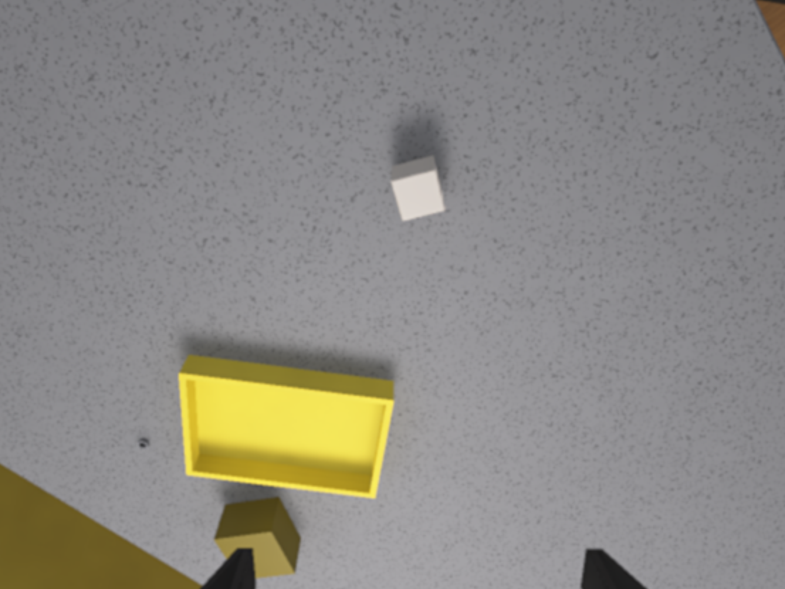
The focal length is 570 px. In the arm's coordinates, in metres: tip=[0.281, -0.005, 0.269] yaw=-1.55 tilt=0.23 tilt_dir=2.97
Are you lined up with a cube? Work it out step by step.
Cube: pixel (418, 188)
Spot straight below the gripper: (409, 176)
Offset right in the image ≈ 0.006 m
Offset up in the image ≈ -0.008 m
Image right, in the arm's axes = (cos(yaw), sin(yaw)) = (cos(-1.55), sin(-1.55)) = (0.021, -1.000)
Image up, in the arm's axes = (-sin(yaw), cos(yaw)) = (1.000, 0.021)
Move = offset right × image right + offset up × image up = 0.006 × (0.021, -1.000) + (-0.008) × (1.000, 0.021) = (-0.008, -0.006) m
Target = tip + move = (0.281, -0.005) + (-0.008, -0.006) = (0.273, -0.011) m
Distance to move = √((-0.008)² + (-0.006)²) = 0.010 m
Lined up (within 0.02 m)? 0.010 < 0.02, so yes
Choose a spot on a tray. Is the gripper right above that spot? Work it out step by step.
Tray: pixel (284, 425)
Spot straight below the gripper: (409, 176)
Offset right in the image ≈ -0.107 m
Offset up in the image ≈ -0.249 m
Image right, in the arm's axes = (cos(yaw), sin(yaw)) = (cos(-1.55), sin(-1.55)) = (0.021, -1.000)
Image up, in the arm's axes = (-sin(yaw), cos(yaw)) = (1.000, 0.021)
Move = offset right × image right + offset up × image up = -0.107 × (0.021, -1.000) + (-0.249) × (1.000, 0.021) = (-0.251, 0.102) m
Target = tip + move = (0.281, -0.005) + (-0.251, 0.102) = (0.030, 0.097) m
Distance to move = √((-0.251)² + 0.102²) = 0.271 m
Lined up (within 0.02 m)? 0.271 ≥ 0.02, so no
